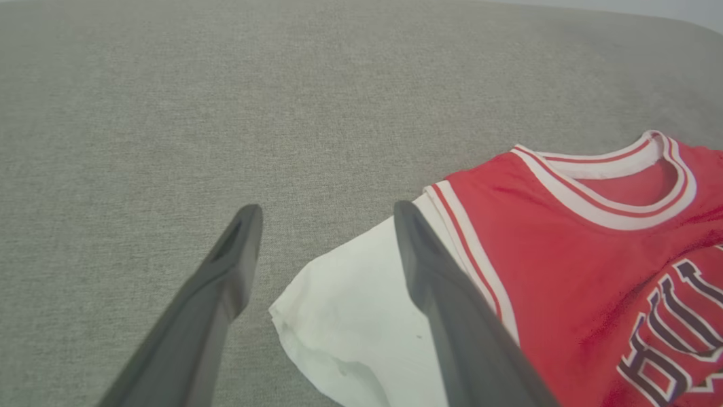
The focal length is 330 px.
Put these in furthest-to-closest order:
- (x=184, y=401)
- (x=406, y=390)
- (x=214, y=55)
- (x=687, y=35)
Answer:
(x=687, y=35), (x=214, y=55), (x=406, y=390), (x=184, y=401)

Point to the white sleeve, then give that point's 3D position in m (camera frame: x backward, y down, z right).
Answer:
(353,308), at (-0.190, 0.059, -0.005)

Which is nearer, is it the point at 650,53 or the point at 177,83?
the point at 177,83

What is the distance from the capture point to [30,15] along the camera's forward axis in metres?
0.297

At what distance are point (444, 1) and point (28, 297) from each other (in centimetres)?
47.6

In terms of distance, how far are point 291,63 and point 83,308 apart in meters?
0.233

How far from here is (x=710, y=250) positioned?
0.726 feet

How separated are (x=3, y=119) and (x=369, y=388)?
0.316 meters

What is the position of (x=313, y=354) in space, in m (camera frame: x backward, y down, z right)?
(-0.179, 0.080, -0.026)

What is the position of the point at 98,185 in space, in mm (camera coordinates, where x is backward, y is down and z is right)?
(-202, -11, -170)

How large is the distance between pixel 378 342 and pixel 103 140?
0.228 meters

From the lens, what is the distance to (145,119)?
0.763ft

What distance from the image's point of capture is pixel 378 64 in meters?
0.300

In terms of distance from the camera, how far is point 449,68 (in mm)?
309

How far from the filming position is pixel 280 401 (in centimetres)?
16.9

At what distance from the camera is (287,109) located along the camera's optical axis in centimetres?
25.4

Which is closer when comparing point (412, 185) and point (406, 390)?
point (406, 390)

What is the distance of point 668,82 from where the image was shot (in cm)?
35.8
